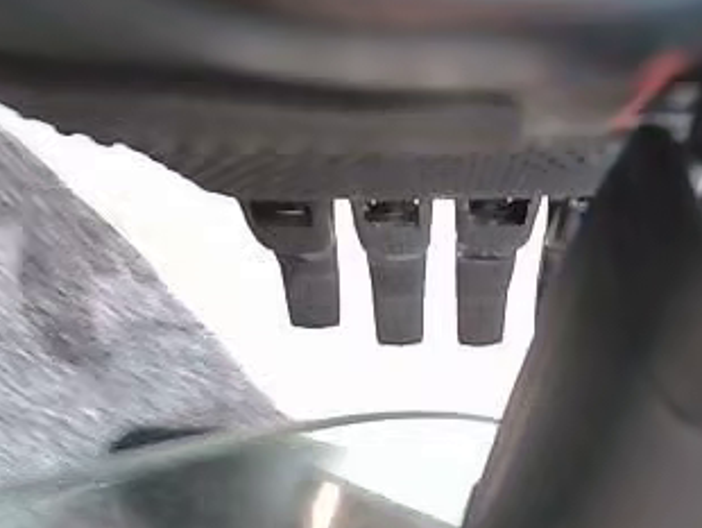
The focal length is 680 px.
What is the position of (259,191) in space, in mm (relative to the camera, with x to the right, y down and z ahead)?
(-12, -9, 97)

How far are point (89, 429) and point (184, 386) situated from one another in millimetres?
72

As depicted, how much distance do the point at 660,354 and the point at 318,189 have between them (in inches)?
2.18

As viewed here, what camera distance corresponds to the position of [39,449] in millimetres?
486

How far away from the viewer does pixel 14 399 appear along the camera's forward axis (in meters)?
0.477

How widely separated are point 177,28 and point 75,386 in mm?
488

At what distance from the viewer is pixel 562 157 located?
7.7 cm

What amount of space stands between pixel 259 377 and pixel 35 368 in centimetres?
16.4

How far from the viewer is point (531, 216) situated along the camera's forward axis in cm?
12.4

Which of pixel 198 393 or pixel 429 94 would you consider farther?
pixel 198 393

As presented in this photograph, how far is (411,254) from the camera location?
0.511 feet

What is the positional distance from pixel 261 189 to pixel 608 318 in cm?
5.5

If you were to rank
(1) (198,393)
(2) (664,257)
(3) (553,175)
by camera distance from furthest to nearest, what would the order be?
(1) (198,393)
(3) (553,175)
(2) (664,257)

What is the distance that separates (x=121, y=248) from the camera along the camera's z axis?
52.0 centimetres

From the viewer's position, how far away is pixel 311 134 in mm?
65

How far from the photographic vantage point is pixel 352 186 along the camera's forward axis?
3.65 inches

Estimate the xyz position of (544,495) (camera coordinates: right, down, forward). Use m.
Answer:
(0.018, 0.022, 0.060)

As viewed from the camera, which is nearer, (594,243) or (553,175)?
(594,243)

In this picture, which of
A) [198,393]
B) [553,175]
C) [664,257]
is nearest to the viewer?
[664,257]

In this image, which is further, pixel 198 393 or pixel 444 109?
pixel 198 393

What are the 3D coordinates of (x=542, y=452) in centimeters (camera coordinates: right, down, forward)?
(1.8, 1.8, 6.0)

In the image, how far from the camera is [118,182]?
1.709ft

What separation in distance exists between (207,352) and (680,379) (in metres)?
0.527
